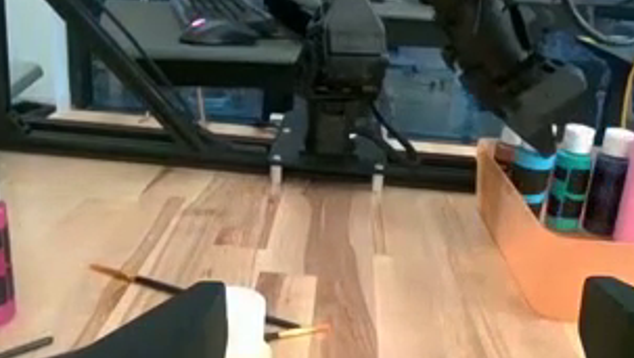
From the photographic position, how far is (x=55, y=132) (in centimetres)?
76.2

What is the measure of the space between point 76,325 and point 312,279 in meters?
0.172

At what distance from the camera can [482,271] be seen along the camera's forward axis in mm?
553

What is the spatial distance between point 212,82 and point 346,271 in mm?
601

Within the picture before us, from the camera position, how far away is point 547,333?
46.7 cm

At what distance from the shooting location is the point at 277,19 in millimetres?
1281

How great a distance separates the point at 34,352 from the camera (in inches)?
16.04

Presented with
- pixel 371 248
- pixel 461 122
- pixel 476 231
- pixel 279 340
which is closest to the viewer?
pixel 279 340

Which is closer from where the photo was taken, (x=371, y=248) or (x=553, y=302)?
(x=553, y=302)

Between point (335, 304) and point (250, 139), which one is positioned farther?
point (250, 139)

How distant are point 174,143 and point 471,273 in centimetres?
37.1

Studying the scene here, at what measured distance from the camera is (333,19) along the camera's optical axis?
66.9cm

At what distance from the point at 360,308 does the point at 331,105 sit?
291 mm

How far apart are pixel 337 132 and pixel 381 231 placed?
153mm

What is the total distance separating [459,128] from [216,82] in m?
2.622

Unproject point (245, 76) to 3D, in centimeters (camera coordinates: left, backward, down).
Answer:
(10.9, -106.8, -16.0)

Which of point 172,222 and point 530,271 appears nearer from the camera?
point 530,271

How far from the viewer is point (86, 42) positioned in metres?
0.711

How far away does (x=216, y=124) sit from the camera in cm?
88.6

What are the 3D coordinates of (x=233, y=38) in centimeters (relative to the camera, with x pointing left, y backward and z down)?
(13.7, -113.8, -23.3)

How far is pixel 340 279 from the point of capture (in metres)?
0.524

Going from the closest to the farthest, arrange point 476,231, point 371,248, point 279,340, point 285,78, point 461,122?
point 279,340, point 371,248, point 476,231, point 285,78, point 461,122

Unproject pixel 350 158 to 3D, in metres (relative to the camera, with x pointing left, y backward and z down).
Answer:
(-0.037, -0.731, -0.022)
